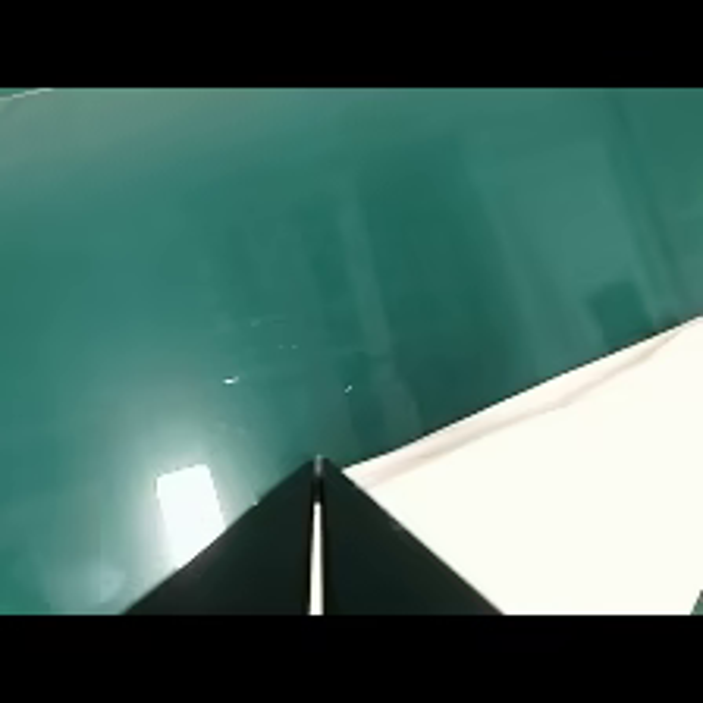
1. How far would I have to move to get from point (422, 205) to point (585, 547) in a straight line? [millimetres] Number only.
250
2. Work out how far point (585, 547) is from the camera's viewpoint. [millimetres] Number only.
462
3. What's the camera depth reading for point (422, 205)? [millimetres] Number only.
527
